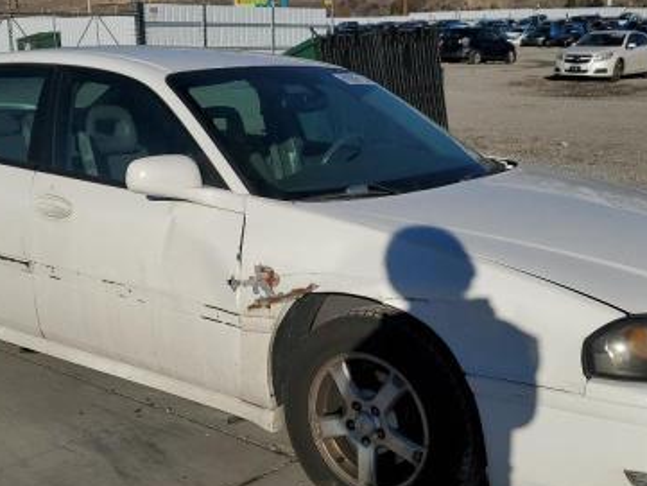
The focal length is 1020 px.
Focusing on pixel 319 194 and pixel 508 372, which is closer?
pixel 508 372

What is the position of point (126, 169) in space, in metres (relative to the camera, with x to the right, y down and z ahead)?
(-0.75, -0.28, 3.90)

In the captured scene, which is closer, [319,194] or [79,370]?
[319,194]

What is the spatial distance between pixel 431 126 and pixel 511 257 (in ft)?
5.39

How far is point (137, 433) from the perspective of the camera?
415 cm

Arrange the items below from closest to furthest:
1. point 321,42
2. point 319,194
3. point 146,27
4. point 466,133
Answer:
1. point 319,194
2. point 321,42
3. point 466,133
4. point 146,27

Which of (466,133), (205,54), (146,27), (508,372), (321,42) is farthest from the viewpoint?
(146,27)

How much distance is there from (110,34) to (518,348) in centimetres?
3032

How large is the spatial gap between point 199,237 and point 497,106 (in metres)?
17.8

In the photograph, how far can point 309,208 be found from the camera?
11.5ft

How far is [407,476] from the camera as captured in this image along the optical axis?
333 cm

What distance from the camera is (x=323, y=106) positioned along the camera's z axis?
4293 mm

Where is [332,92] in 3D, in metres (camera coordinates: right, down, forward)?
(0.04, -0.65, 4.44)

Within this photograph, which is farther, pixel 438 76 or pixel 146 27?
pixel 146 27

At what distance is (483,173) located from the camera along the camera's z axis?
167 inches

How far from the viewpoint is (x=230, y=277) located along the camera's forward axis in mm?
3544

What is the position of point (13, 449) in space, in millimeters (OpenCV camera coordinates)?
(-1228, 816, 4001)

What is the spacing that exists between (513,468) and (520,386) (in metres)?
0.26

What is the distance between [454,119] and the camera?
59.5ft

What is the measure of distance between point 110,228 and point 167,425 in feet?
2.97

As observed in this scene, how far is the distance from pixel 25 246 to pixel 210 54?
117 cm

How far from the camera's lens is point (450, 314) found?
308 cm

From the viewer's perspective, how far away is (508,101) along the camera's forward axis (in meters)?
22.1
